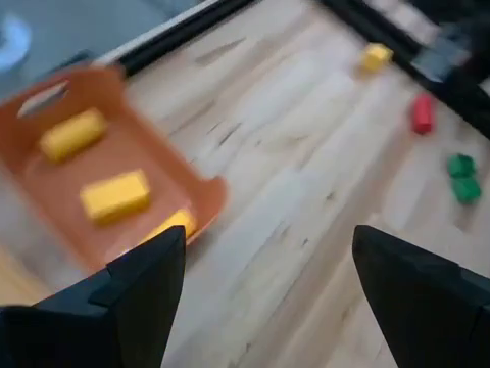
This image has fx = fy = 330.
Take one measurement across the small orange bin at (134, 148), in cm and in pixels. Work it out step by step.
True span ≈ 14.3 cm
Opposite edges: (44, 220), (145, 120)
Apparent span = √((145 − 44)² + (220 − 120)²) = 142 px
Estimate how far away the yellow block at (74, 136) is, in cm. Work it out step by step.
True span ≈ 3.2 cm
Opposite edges: (65, 121), (81, 148)
Apparent span = √((81 − 65)² + (148 − 121)²) = 31 px
Distance = focal length × true span ÷ apparent span = 330 × 3.2 ÷ 31 = 34.1 cm
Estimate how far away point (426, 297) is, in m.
0.07
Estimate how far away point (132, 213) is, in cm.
35.5
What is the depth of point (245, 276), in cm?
36.2
